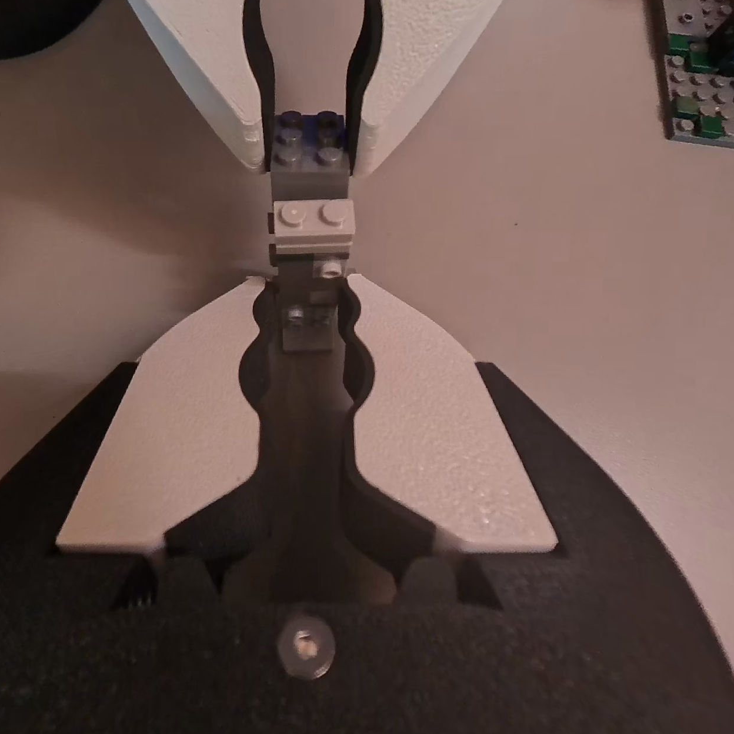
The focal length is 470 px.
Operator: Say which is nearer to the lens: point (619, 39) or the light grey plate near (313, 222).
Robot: The light grey plate near (313, 222).
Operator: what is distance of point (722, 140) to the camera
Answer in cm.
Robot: ~19.1cm.
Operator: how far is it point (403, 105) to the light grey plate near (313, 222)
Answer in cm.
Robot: ~2.7cm.
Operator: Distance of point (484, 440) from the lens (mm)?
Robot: ~83mm.
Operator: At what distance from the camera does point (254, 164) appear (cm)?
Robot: ~9.7cm.
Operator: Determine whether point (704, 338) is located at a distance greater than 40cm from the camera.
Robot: Nope.
